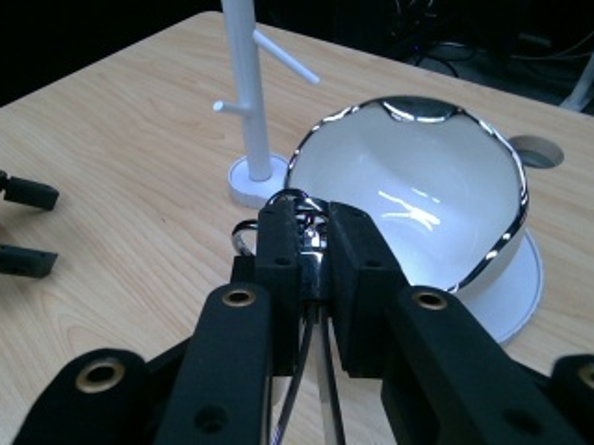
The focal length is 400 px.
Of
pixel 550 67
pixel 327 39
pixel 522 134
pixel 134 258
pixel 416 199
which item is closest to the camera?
pixel 416 199

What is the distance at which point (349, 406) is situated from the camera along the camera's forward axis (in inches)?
9.27

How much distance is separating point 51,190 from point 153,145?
111 millimetres

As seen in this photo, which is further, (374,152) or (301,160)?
(374,152)

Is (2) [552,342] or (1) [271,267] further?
(2) [552,342]

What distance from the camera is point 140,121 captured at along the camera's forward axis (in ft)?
1.49

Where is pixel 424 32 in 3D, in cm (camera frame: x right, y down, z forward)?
(52.0, -78.2, 167.5)

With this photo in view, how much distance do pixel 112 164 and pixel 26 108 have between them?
0.648 ft

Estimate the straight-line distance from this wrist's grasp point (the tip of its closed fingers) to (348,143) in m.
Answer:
0.18

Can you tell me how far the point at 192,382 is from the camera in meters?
0.05

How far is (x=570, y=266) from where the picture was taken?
292mm

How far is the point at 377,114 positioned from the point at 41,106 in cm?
45.5

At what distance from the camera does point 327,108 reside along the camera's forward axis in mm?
446

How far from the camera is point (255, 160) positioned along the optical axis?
0.34 m

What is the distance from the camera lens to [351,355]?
0.08 meters

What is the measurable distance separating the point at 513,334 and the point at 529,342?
0.02m

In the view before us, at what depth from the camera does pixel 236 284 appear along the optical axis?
0.08 metres

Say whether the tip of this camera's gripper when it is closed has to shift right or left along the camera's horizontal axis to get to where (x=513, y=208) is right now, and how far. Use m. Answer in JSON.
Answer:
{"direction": "right", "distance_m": 0.110}

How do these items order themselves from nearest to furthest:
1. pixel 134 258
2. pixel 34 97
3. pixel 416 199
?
pixel 416 199
pixel 134 258
pixel 34 97

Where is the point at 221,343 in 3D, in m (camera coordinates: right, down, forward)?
(-0.011, 0.018, 0.061)

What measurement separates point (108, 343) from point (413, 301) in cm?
25.8

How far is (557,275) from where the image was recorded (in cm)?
28.7

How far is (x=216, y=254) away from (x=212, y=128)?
17.7 centimetres

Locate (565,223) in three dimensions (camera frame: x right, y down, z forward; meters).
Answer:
(0.206, 0.001, 0.319)

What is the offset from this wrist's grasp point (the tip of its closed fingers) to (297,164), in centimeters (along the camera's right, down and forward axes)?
(-0.3, -4.2, 13.6)

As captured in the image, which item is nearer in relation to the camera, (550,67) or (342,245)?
(342,245)

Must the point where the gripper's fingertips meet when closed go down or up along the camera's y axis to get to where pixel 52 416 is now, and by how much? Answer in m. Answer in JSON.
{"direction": "down", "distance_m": 0.018}
